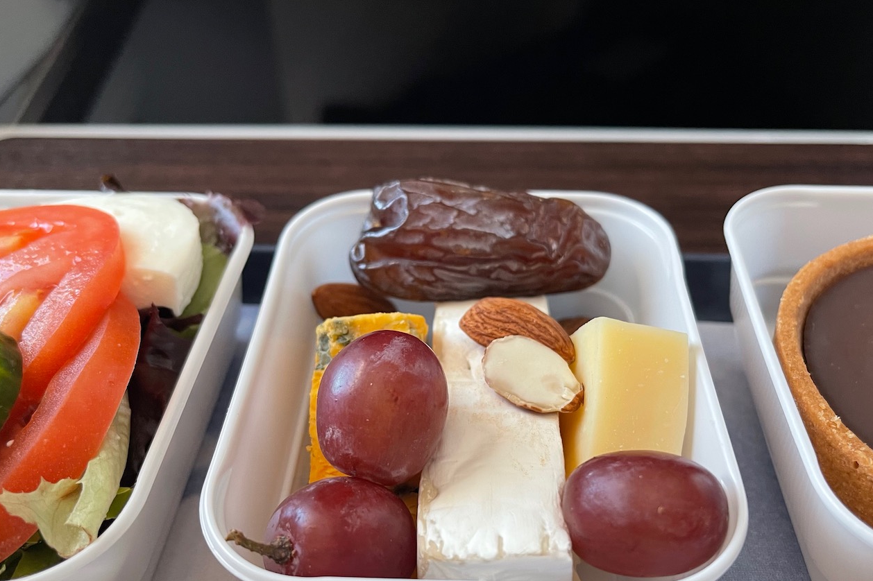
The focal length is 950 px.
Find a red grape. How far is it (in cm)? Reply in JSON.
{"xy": [339, 532], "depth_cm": 15.1}
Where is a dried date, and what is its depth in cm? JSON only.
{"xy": [475, 243], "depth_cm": 19.7}
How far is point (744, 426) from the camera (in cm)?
20.0
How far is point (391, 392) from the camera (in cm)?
15.8
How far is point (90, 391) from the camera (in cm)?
16.3
